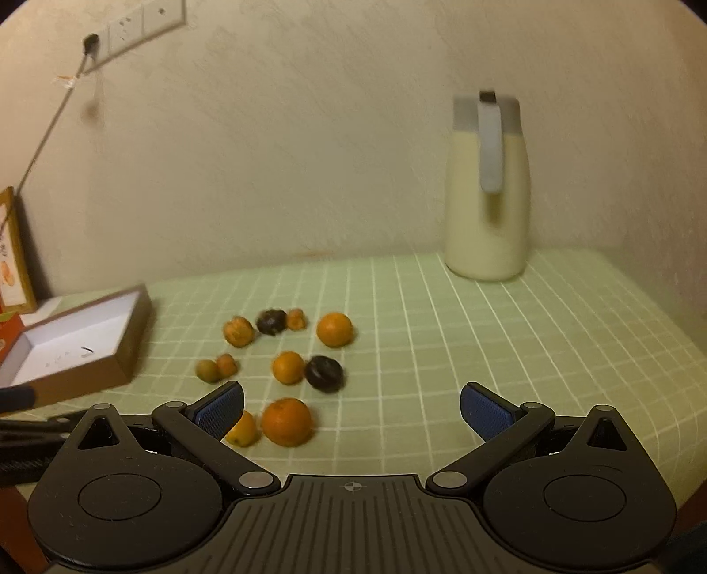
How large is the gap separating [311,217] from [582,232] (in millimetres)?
534

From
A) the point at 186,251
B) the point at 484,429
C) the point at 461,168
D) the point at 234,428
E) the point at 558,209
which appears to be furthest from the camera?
the point at 186,251

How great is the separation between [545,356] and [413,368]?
14.9cm

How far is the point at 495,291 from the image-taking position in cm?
43.6

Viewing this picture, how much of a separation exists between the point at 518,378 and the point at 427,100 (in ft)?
1.40

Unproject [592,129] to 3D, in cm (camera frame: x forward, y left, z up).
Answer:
(43.4, -44.2, 32.6)

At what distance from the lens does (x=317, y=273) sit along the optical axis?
52.7 centimetres

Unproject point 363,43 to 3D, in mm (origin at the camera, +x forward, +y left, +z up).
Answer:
(396, -12, 404)

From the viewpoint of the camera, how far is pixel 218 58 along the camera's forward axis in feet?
1.30

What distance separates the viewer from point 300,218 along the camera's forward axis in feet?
1.81

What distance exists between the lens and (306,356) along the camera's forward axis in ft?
1.17

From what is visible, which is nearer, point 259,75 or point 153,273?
point 259,75

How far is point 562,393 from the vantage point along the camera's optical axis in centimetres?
26.6

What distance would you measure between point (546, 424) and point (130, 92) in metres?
0.71

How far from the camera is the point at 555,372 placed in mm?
291

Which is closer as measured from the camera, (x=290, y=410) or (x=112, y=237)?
(x=290, y=410)

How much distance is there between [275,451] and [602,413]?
24.5cm

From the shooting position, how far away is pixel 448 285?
0.46 metres

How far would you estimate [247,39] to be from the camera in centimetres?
38.3

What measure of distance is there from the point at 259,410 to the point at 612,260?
64.3 cm

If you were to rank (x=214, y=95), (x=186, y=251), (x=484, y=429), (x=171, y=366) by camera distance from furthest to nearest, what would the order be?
(x=186, y=251)
(x=214, y=95)
(x=171, y=366)
(x=484, y=429)

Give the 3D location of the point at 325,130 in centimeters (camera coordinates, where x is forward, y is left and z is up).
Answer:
(47.3, 4.8, 27.6)

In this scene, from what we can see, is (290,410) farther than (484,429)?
Yes
